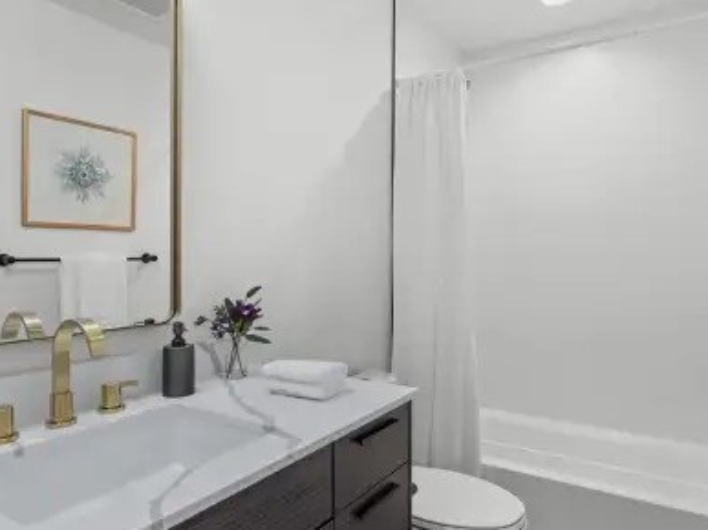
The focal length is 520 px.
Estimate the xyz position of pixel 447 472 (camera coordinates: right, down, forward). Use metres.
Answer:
(0.35, 0.77, 1.92)

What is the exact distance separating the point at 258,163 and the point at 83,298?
70cm

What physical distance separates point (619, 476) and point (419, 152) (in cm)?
179

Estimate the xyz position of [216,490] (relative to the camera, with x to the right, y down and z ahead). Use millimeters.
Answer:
(-206, 344, 812)

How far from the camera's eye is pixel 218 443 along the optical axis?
1.19 meters

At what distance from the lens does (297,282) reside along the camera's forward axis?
187cm

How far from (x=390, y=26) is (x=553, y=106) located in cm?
104

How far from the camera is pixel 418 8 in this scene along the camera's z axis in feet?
8.39

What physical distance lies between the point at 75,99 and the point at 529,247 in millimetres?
2341

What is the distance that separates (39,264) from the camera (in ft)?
3.93

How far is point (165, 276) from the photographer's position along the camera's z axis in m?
1.42

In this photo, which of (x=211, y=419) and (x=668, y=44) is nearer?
(x=211, y=419)

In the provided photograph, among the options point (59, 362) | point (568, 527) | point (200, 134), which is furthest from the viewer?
point (568, 527)

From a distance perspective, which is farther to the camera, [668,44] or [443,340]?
[668,44]

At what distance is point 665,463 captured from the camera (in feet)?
7.92

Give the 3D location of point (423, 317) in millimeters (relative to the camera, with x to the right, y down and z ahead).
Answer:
(298, 216, 2159)

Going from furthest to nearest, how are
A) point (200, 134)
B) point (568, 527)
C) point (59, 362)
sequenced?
point (568, 527) > point (200, 134) > point (59, 362)

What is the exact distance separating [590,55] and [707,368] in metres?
1.70

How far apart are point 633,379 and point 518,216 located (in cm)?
105

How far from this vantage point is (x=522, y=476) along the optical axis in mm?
2132

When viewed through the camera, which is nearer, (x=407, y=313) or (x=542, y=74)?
(x=407, y=313)

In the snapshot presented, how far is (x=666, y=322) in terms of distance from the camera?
2.50 m

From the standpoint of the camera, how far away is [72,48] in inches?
49.2
